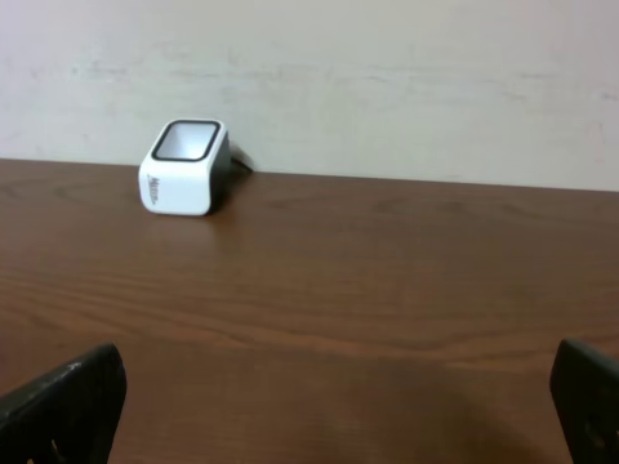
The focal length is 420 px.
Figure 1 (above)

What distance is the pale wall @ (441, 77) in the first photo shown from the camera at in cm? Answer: 51.1
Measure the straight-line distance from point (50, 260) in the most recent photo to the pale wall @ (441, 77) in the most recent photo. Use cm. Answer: 48.7
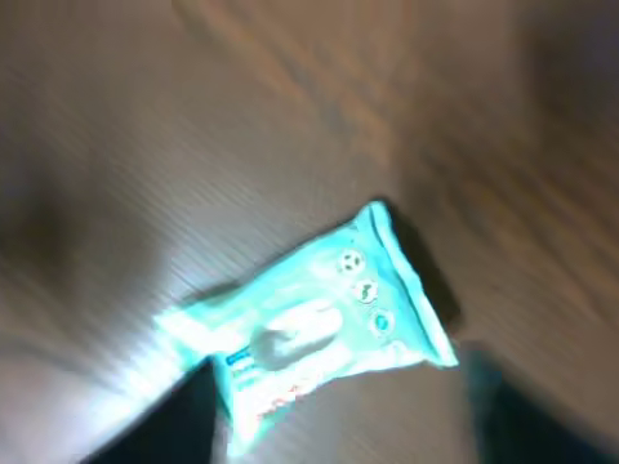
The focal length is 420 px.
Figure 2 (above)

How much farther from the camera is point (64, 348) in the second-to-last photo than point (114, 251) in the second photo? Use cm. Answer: 10.9
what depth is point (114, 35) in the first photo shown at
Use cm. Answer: 56.6
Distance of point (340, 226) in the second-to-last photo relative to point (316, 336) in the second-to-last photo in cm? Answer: 17.2
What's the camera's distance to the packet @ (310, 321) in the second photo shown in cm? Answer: 20.7
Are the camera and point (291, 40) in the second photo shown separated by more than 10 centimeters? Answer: yep
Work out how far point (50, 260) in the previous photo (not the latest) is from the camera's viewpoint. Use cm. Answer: 43.9
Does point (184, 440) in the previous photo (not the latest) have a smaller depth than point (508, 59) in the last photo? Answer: nope
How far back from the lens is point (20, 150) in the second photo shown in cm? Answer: 22.4
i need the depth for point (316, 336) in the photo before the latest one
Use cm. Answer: 33.1
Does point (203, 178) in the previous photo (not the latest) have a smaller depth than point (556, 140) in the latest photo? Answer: nope
